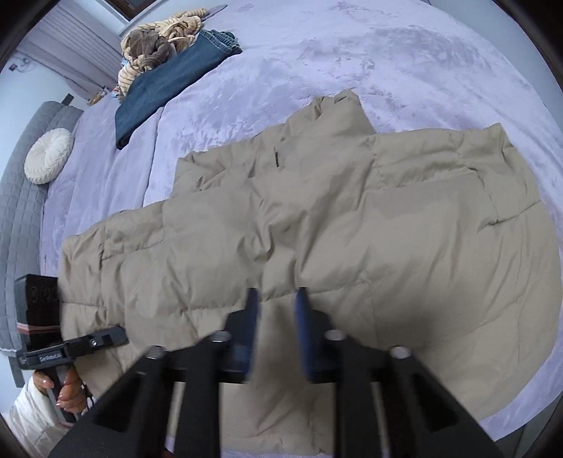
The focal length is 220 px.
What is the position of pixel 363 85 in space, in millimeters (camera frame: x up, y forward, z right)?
(215, 225, 123)

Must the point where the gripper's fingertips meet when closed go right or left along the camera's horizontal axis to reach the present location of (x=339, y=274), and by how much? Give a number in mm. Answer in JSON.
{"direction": "right", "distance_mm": 35}

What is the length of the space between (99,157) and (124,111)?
0.155 meters

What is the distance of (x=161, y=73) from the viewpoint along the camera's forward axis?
40.1cm

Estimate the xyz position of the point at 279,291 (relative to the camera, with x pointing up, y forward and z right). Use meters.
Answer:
(-0.032, 0.134, 0.003)

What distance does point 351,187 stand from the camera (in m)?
0.125

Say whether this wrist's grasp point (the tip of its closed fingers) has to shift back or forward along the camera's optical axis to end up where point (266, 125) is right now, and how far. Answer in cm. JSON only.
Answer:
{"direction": "forward", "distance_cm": 13.1}

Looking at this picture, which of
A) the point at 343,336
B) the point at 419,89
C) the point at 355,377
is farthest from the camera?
the point at 419,89

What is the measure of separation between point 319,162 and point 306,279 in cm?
7.5

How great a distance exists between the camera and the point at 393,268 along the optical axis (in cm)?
10.4

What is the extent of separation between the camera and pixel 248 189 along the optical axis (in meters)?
0.162

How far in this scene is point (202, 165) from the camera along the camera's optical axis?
214 millimetres

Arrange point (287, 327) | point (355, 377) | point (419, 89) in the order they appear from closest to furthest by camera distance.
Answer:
point (355, 377) < point (287, 327) < point (419, 89)

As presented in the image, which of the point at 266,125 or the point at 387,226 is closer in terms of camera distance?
the point at 387,226

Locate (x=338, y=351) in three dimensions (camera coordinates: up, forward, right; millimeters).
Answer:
(-40, 68, 23)

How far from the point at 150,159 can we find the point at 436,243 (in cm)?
45.2

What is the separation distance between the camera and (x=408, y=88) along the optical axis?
20.2cm

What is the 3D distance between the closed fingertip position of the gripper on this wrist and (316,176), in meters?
0.081

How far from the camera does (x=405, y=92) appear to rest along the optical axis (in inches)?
7.97

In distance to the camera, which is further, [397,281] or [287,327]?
[287,327]

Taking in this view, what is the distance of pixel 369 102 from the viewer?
21.8 cm

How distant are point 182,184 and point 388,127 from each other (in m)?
0.243

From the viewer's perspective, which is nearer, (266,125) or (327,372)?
(327,372)

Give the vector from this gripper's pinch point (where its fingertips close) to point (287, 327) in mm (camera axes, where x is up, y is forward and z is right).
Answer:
(-16, -3, 7)

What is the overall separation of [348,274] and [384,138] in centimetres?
9.3

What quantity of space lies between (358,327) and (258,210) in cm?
10.0

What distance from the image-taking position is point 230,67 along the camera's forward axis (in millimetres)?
342
